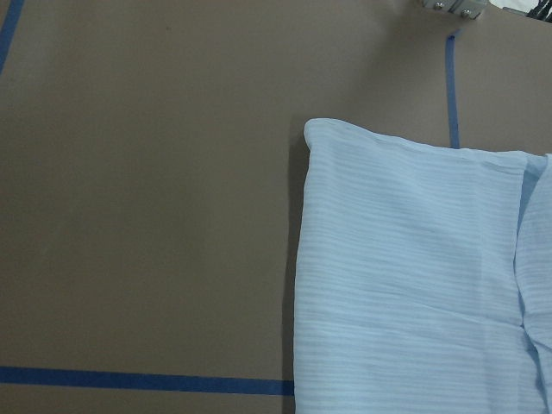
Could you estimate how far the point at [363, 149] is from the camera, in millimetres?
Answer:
352 millimetres
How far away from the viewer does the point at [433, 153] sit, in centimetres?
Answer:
36.9 centimetres
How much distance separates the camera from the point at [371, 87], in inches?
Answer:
14.7 inches
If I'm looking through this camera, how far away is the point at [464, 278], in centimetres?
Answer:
34.2 centimetres
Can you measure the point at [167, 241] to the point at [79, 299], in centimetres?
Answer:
6.9 centimetres
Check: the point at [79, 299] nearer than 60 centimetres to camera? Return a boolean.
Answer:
True
